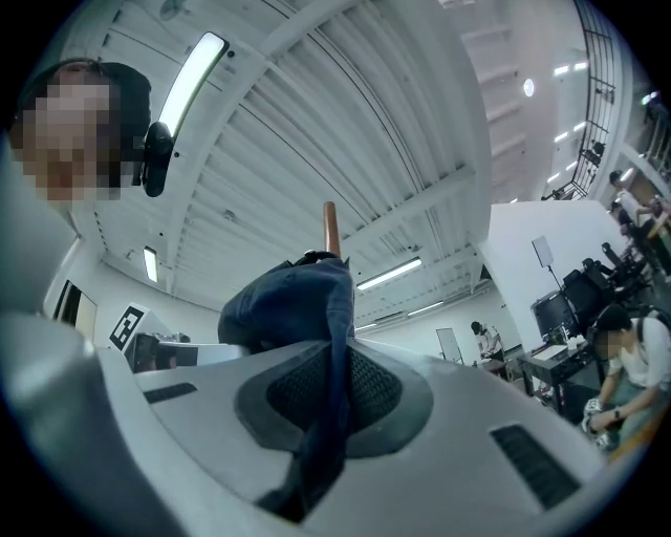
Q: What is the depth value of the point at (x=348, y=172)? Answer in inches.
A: 58.6
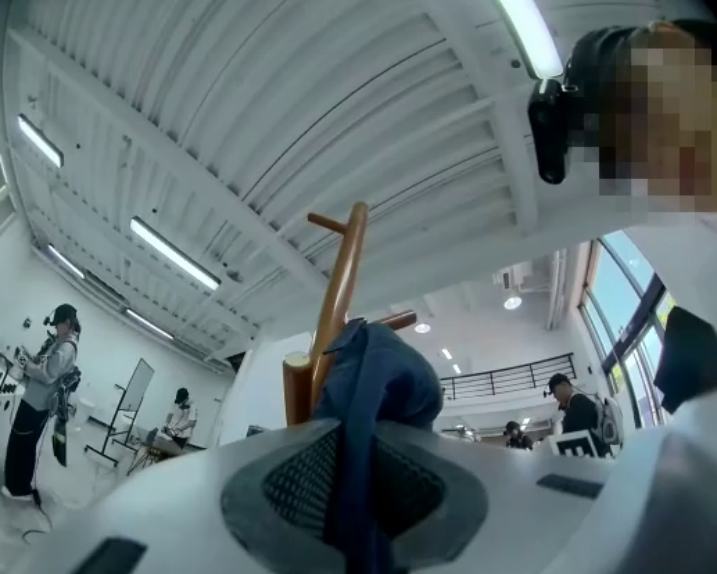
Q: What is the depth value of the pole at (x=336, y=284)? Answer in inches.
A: 10.7
